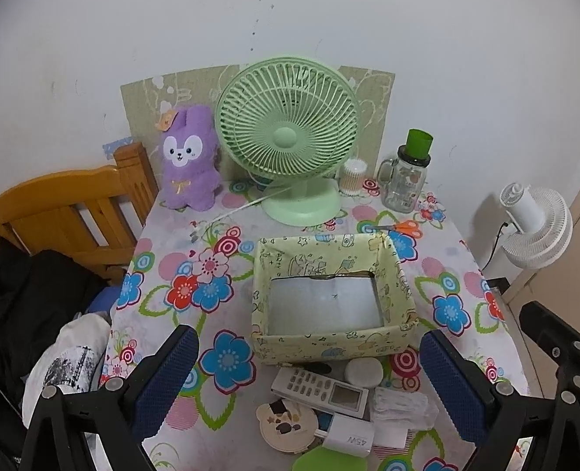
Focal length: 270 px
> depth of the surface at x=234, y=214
22.0 inches
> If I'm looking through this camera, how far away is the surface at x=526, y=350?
36.8 inches
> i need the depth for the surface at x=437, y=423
10.3 inches
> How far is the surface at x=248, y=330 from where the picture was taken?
14.8 inches
